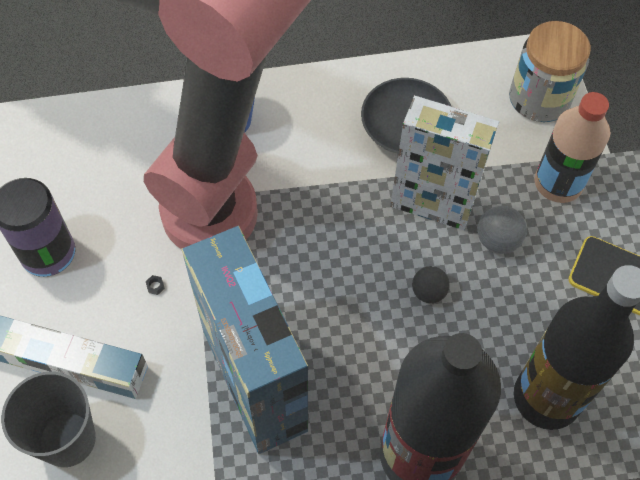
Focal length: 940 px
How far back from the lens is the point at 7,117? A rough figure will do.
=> ~120 centimeters
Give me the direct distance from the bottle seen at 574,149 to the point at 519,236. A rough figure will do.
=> ~12 centimeters
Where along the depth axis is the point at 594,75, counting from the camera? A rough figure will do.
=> ~211 centimeters
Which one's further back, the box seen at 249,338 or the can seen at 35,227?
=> the can
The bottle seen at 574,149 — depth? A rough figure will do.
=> ~105 centimeters
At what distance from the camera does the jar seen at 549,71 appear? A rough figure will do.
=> ~112 centimeters
